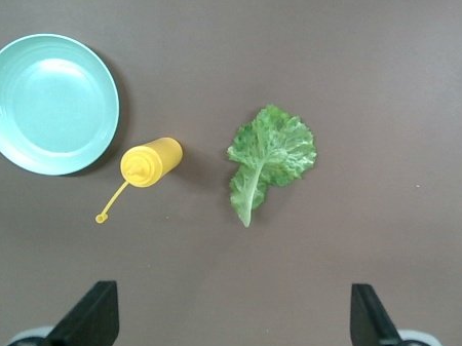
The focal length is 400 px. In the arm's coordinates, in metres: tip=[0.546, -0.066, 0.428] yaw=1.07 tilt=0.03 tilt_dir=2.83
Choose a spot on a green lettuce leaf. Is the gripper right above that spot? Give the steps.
Green lettuce leaf: at (274, 151)
Spot straight below the gripper: (256, 166)
Gap right in the image ~ 0.027 m
Gap up in the image ~ 0.020 m
Image right, in the arm's axes = (cos(yaw), sin(yaw)) = (cos(1.07), sin(1.07)) = (0.480, 0.877)
Image up, in the arm's axes = (-sin(yaw), cos(yaw)) = (-0.877, 0.480)
Move = gap right * image right + gap up * image up = 0.027 * (0.480, 0.877) + 0.020 * (-0.877, 0.480) = (-0.005, 0.033) m
New position = tip + move = (0.546, -0.066) + (-0.005, 0.033) = (0.541, -0.033) m
Length of the move = sqrt((-0.005)**2 + 0.033**2) = 0.033 m
Lined up (within 0.02 m)? 0.033 >= 0.02, so no
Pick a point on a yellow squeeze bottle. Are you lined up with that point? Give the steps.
Yellow squeeze bottle: at (146, 162)
Spot straight below the gripper: (256, 166)
Gap right in the image ~ -0.120 m
Gap up in the image ~ 0.022 m
Image right, in the arm's axes = (cos(yaw), sin(yaw)) = (cos(1.07), sin(1.07)) = (0.480, 0.877)
Image up, in the arm's axes = (-sin(yaw), cos(yaw)) = (-0.877, 0.480)
Move = gap right * image right + gap up * image up = -0.120 * (0.480, 0.877) + 0.022 * (-0.877, 0.480) = (-0.077, -0.095) m
New position = tip + move = (0.546, -0.066) + (-0.077, -0.095) = (0.469, -0.161) m
Length of the move = sqrt((-0.077)**2 + (-0.095)**2) = 0.122 m
Lined up (within 0.02 m)? 0.122 >= 0.02, so no
